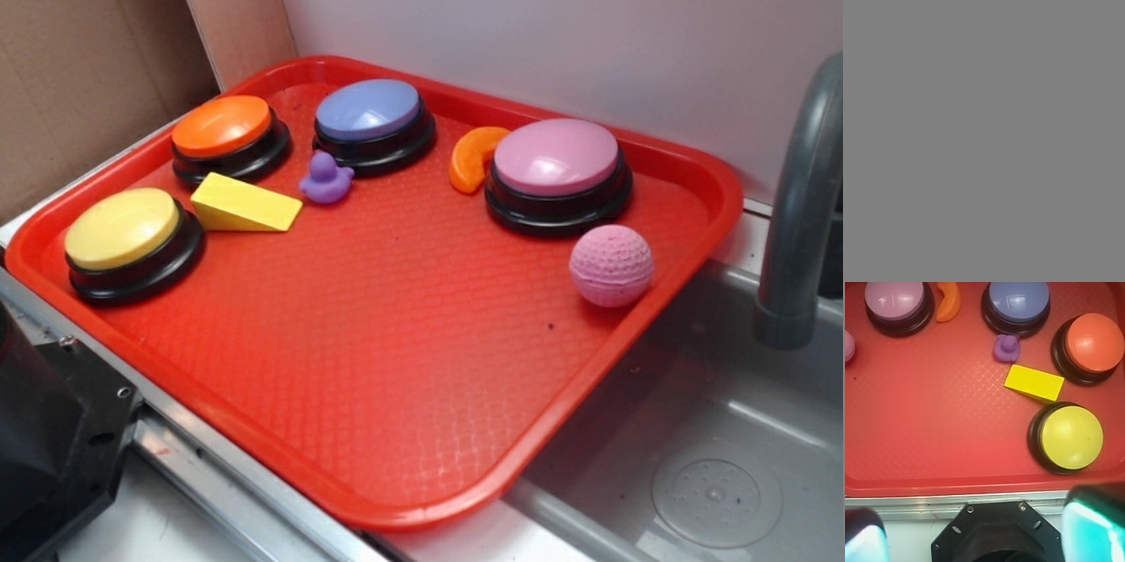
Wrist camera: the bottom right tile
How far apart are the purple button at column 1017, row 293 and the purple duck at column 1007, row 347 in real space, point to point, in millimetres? 62 mm.
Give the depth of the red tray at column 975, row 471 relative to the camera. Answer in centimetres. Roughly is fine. 29 cm.
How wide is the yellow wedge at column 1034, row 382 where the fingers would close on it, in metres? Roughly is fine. 0.03 m.
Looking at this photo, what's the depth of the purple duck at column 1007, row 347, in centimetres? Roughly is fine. 27 cm.
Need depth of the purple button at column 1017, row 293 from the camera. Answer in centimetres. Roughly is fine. 26 cm.
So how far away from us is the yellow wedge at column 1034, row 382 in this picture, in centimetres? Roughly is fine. 28 cm.
